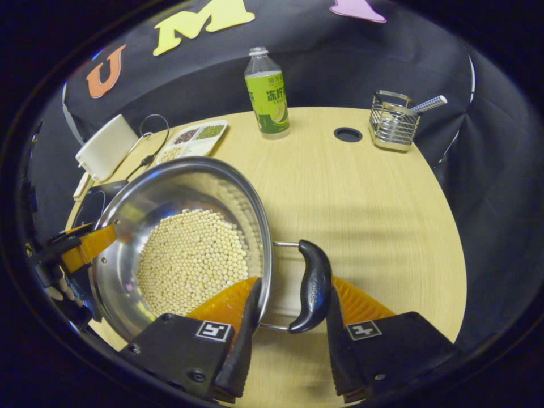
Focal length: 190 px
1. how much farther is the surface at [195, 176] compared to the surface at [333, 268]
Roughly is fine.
3 cm
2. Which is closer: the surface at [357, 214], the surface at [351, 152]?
The surface at [357, 214]
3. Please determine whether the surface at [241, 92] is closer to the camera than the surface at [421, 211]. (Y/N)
N
